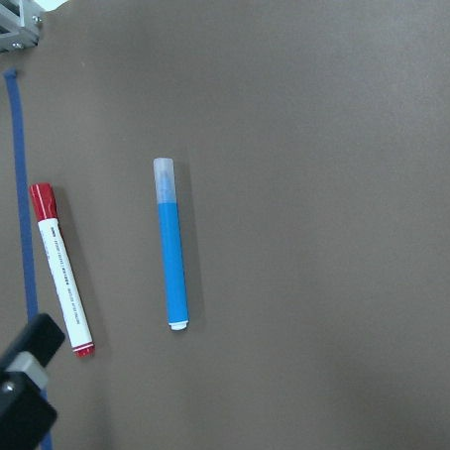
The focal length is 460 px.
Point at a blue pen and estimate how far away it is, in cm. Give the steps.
Position in the image: (163, 166)
Edges: (163, 157), (179, 329)
Size in pixels = √((179 - 163)² + (329 - 157)²) = 173 px
Physical size ≈ 13.4 cm
Depth = focal length × physical size / size in pixels = 460 × 13.4 / 173 = 35.6 cm
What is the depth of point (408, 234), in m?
0.334
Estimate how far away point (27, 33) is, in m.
0.369
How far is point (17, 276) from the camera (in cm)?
38.5
